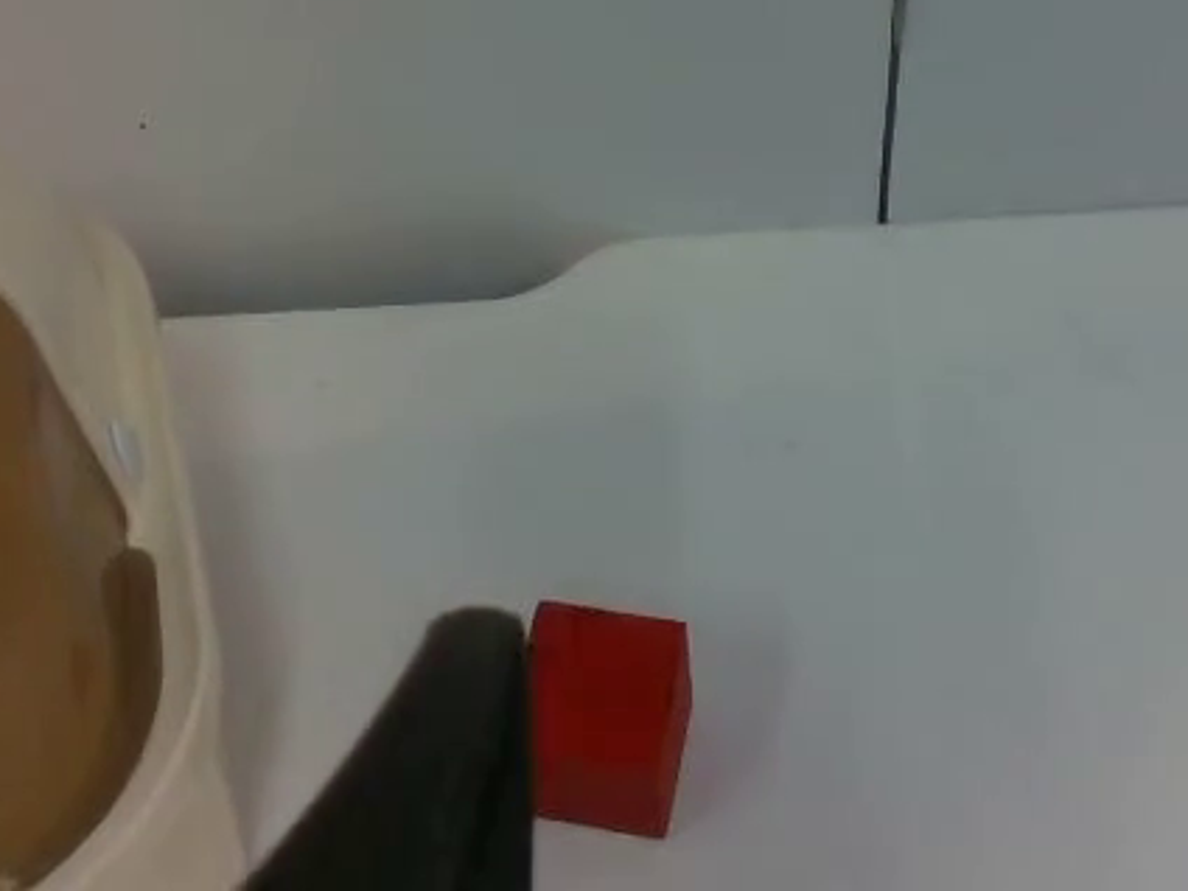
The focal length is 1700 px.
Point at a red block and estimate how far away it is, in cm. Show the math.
Location: (609, 668)
Opposite edges: (587, 821), (620, 613)
Apparent span = sqrt((620 - 587)^2 + (821 - 613)^2) = 211 px
Actual span: about 6.5 cm
Depth = focal length * actual span / apparent span = 1700 * 6.5 / 211 = 52.4 cm
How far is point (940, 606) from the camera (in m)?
0.593
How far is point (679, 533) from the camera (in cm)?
62.1
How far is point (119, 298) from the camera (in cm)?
52.7
